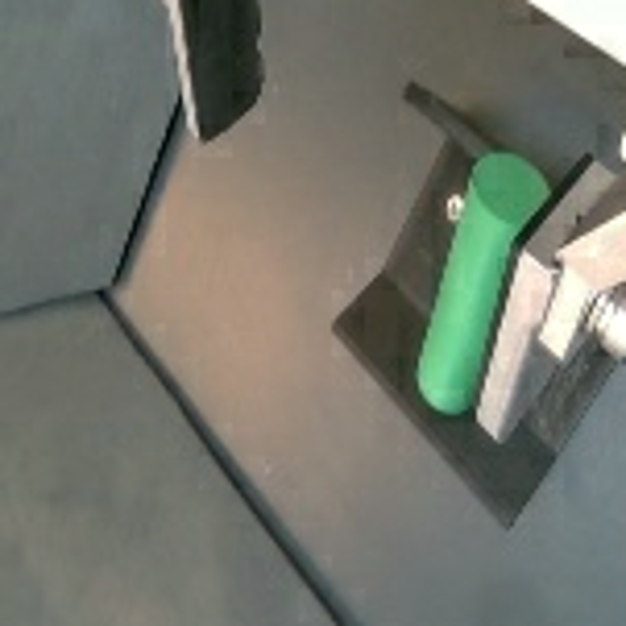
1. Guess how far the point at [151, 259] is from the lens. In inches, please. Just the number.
18.4
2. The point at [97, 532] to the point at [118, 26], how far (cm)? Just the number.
24.3
